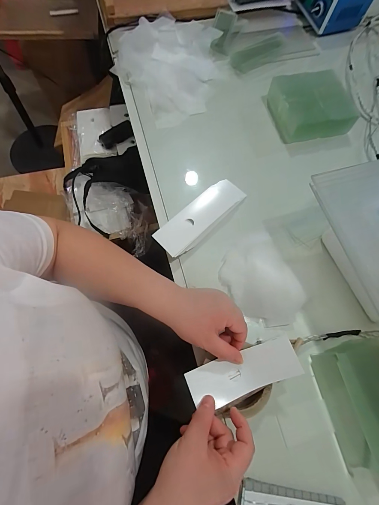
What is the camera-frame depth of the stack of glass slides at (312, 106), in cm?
52.2
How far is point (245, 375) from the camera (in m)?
0.327
